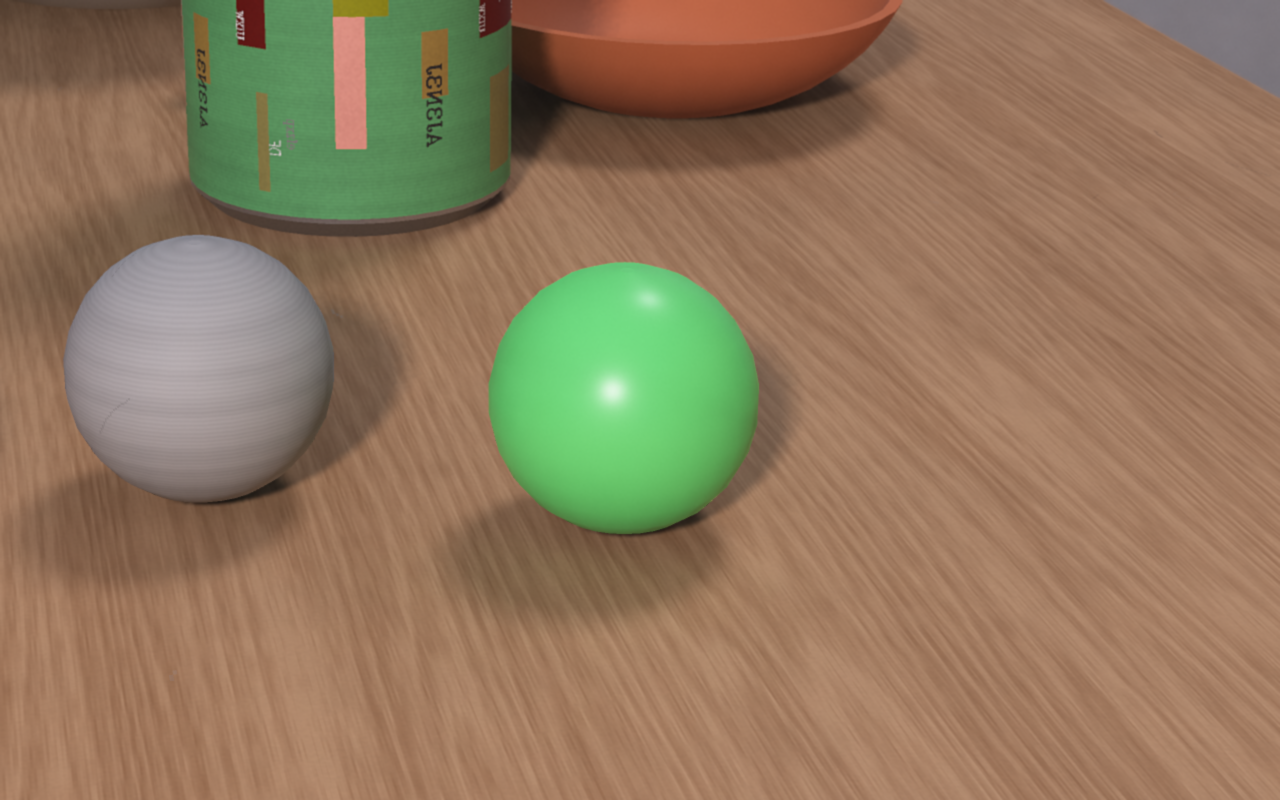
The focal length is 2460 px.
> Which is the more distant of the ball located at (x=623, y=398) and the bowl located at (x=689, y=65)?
The bowl sits farther back.
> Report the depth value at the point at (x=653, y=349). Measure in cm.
Close to 34.4 cm.
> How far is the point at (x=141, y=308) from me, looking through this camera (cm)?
That's 35.1 cm.
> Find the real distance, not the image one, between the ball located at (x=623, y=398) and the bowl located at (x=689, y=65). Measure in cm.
Estimated: 20.7 cm.
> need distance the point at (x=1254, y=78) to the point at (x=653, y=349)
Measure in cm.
279.2 cm
